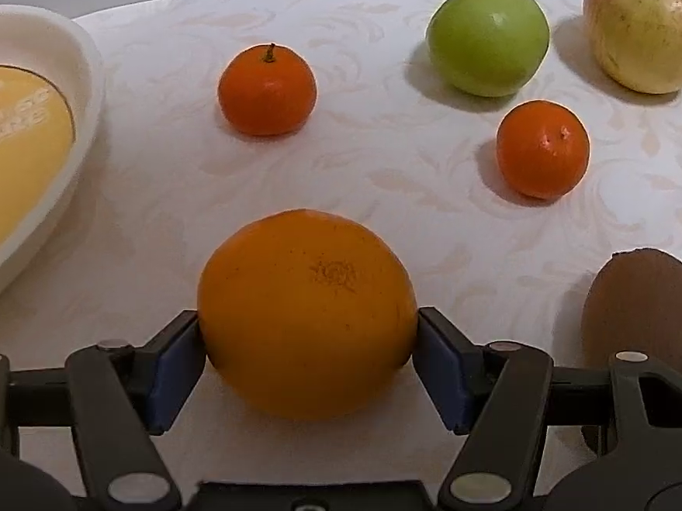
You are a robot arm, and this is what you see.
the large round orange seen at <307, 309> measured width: 5.1 cm
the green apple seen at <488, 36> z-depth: 21.9 cm
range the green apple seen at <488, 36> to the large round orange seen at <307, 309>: 14.6 cm
